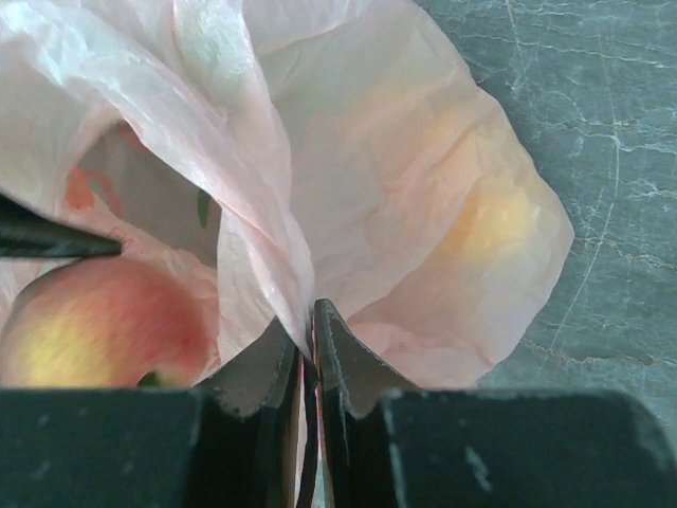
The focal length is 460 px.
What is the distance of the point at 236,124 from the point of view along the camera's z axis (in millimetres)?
143

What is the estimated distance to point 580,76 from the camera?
24.8 cm

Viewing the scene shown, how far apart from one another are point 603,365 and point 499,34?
7.33 inches

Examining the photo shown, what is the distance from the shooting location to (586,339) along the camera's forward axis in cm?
24.4

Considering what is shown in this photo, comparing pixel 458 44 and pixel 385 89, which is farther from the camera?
pixel 458 44

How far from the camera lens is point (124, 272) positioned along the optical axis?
0.153 m

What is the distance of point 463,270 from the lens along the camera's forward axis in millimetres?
223

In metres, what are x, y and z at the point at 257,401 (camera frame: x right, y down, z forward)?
(-0.013, 0.023, 0.070)

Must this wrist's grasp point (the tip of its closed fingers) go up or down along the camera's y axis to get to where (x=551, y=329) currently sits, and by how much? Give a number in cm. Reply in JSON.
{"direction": "down", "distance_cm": 2.2}

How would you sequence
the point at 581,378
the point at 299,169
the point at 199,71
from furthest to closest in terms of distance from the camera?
the point at 581,378, the point at 299,169, the point at 199,71

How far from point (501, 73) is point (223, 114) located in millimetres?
180

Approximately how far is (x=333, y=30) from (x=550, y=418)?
8.61 inches

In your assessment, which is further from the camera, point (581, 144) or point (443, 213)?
point (581, 144)

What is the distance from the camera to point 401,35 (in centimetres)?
22.2

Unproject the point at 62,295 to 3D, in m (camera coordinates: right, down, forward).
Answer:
(-0.088, 0.013, 0.140)

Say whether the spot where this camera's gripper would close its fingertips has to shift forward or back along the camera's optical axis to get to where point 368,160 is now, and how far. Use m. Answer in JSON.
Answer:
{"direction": "forward", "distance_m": 0.076}

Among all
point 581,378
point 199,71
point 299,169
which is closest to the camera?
point 199,71

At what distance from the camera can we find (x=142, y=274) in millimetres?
157

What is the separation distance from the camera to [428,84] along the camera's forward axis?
224 millimetres

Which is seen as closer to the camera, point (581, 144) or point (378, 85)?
point (378, 85)

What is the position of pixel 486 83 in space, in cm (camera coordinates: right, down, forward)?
(8.2, -9.5, 25.9)

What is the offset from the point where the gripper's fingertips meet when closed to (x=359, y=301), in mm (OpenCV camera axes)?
(20, 5, 74)

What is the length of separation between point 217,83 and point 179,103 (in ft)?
0.056

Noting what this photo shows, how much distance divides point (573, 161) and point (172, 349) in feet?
0.721

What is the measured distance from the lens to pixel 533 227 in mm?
218

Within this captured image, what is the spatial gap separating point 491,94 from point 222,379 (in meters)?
0.234

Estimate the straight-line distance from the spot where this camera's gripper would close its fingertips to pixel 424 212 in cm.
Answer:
10.0
